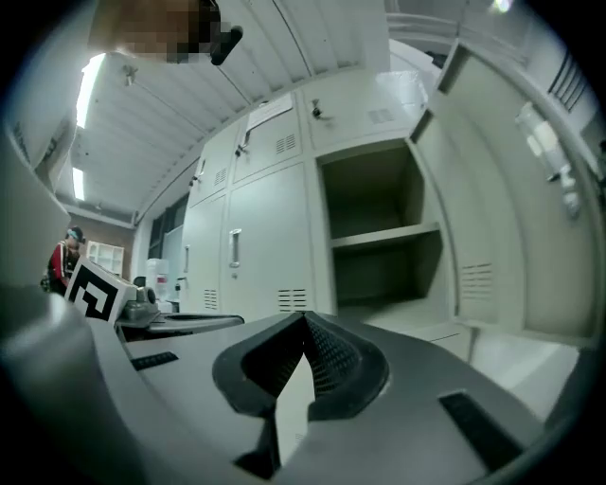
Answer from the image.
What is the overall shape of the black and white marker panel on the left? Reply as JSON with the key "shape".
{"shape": "square"}

The shelf at pixel (x=384, y=235) and pixel (x=331, y=321): which of them is farther from the lens? Reply in plain English.
Of the shelf at pixel (x=384, y=235) and pixel (x=331, y=321), the more distant from the viewpoint is the shelf at pixel (x=384, y=235).

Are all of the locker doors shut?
No, one is open

Pixel (x=301, y=208) is less than 6 inches from camera, true? Return a boolean.
False

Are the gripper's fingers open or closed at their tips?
Closed at the tips

